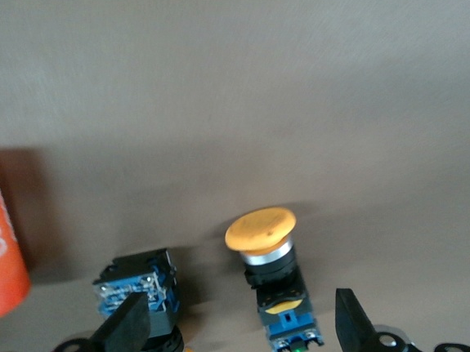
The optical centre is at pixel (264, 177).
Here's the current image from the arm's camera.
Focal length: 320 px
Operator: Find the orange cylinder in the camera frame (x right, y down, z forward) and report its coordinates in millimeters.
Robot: (-129, 55, 162)
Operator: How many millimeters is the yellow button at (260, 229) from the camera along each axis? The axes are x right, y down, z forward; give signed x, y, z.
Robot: (-2, 27, 167)
